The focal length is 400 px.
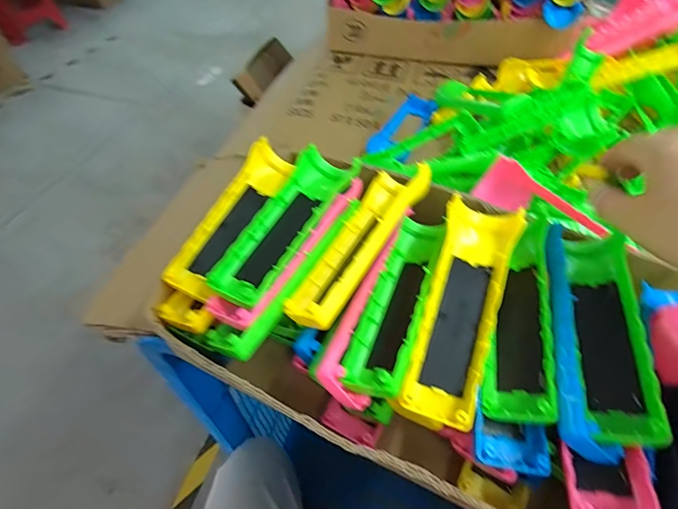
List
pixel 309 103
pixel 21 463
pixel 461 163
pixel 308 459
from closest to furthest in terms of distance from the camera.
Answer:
pixel 461 163 < pixel 309 103 < pixel 308 459 < pixel 21 463

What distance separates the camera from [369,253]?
287 mm

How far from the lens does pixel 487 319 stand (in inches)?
10.00

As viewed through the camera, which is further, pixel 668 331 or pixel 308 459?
pixel 308 459

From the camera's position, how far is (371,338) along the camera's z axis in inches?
11.02

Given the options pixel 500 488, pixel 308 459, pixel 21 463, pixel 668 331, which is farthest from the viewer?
pixel 21 463

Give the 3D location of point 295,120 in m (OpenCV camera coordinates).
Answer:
(-0.064, -0.198, 0.591)

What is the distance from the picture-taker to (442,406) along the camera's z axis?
0.245 meters

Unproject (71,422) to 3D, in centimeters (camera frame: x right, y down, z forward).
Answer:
(-79.1, 49.8, 123.8)

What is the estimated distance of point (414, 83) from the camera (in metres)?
0.652

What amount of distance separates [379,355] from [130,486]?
3.619 ft

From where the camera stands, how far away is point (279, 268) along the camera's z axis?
28.7cm

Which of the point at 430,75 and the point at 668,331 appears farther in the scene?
the point at 430,75

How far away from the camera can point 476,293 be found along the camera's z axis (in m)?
0.273

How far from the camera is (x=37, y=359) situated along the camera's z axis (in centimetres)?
130.1

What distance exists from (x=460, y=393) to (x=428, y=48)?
0.632 meters

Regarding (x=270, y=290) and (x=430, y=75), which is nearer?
(x=270, y=290)

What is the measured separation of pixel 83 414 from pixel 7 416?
242 mm

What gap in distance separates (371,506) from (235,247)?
2.868 feet

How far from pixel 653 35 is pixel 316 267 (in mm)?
627

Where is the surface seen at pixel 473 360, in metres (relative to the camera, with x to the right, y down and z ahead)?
(0.084, 0.066, 0.249)

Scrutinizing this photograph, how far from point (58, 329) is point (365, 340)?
1385 millimetres

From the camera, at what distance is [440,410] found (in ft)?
0.799
